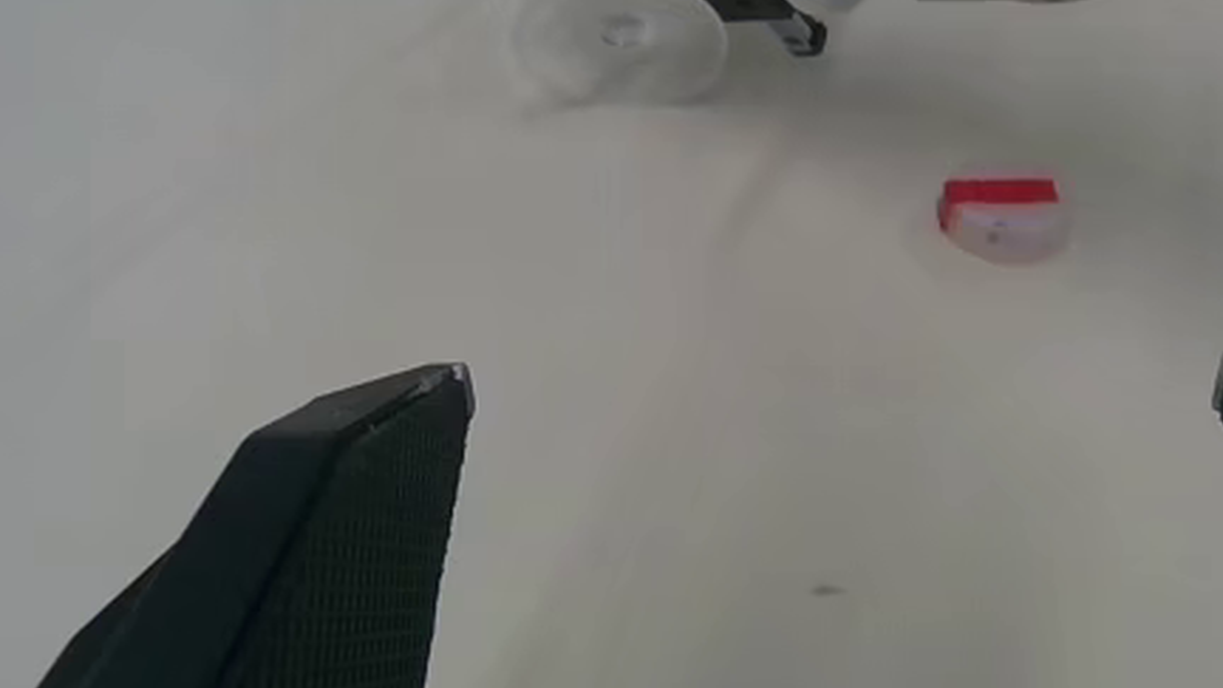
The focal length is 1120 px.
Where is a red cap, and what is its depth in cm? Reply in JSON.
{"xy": [1003, 213], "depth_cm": 33.9}
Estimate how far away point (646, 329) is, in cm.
30.1
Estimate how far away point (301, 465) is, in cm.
7.3
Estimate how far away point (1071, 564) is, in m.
0.243
